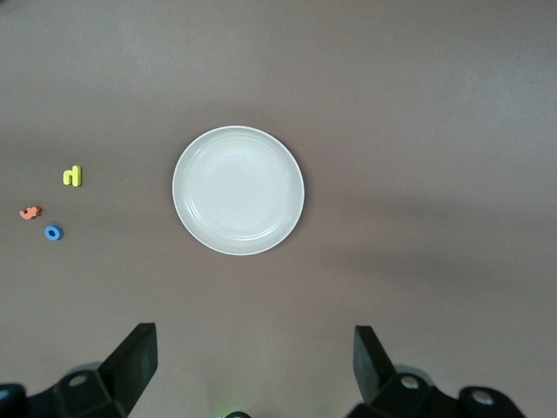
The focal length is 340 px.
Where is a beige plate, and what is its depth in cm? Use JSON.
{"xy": [238, 191], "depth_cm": 52.6}
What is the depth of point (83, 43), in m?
0.48
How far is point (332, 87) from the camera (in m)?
0.48
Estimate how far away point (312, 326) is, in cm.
59.0
